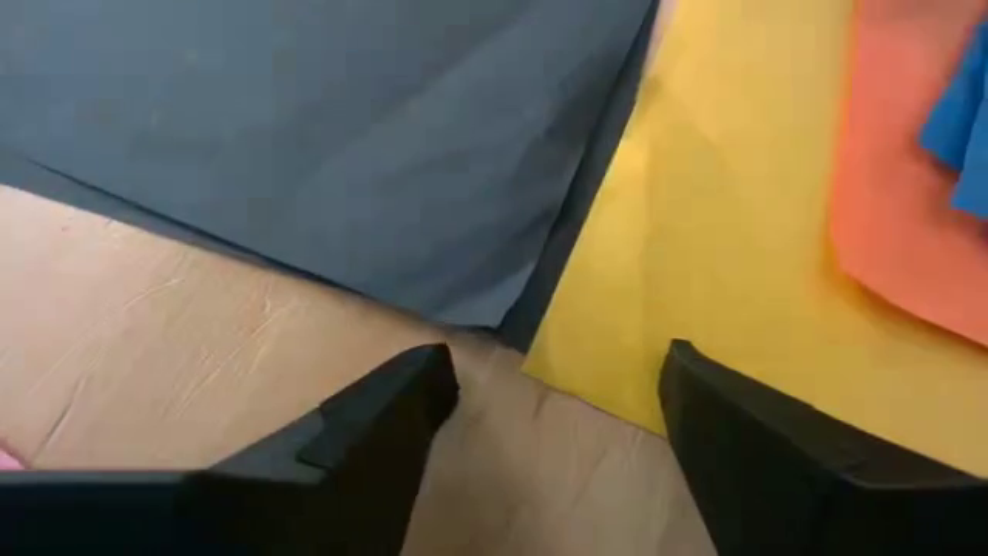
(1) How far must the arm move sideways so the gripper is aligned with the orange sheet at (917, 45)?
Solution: The side-to-side move that centers the gripper on the orange sheet at (917, 45) is 97 mm to the right.
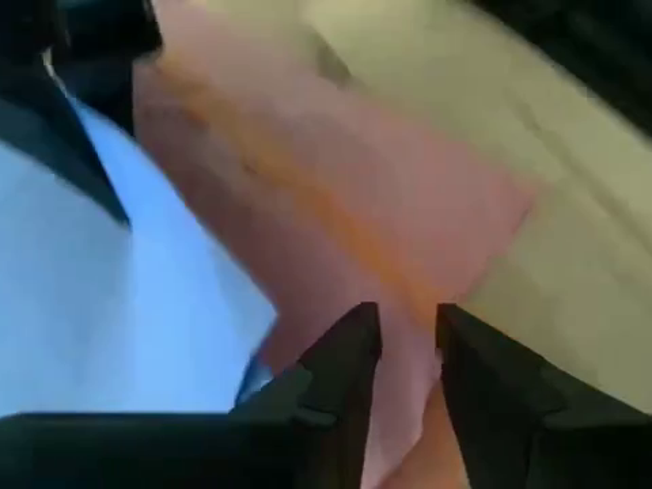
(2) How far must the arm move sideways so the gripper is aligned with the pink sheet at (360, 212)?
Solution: The side-to-side move that centers the gripper on the pink sheet at (360, 212) is 11 mm to the left.
